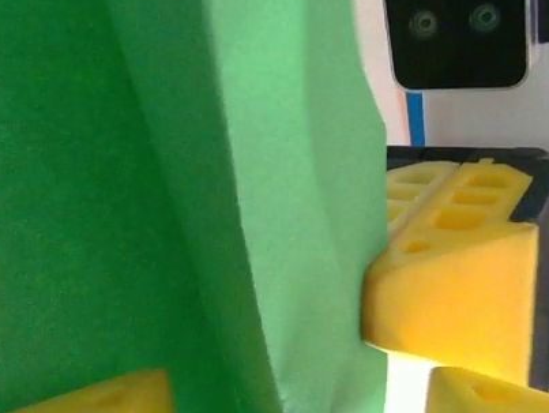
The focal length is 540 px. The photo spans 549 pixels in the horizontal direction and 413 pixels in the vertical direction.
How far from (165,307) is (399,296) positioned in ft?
0.139

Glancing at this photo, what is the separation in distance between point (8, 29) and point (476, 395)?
84mm

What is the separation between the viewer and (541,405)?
73mm

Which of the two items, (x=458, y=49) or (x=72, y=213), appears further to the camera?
(x=458, y=49)

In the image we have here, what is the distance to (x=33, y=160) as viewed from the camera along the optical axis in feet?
0.252

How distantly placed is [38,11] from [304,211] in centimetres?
4.8

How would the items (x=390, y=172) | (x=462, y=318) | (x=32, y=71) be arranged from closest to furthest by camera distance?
(x=32, y=71)
(x=462, y=318)
(x=390, y=172)

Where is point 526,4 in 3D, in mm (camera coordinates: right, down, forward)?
(70, -56, 145)

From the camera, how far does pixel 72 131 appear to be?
0.261 feet

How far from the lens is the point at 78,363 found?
84 mm

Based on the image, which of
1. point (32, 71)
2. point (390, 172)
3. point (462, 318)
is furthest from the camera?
point (390, 172)

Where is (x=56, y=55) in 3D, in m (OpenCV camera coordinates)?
(-0.031, -0.022, 0.077)

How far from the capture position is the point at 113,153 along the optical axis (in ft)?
0.274

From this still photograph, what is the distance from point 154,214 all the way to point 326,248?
2.9cm

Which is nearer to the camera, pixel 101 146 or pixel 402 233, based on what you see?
pixel 101 146

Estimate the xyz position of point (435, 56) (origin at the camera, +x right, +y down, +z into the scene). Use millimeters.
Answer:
(50, -47, 166)

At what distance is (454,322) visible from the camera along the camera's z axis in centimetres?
10.2

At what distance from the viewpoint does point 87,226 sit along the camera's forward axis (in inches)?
3.25

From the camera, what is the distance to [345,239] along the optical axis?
94mm

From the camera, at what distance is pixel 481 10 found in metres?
0.152

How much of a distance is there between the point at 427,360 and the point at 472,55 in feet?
0.326

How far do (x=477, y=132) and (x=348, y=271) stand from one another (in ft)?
0.343

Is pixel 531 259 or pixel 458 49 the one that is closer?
pixel 531 259
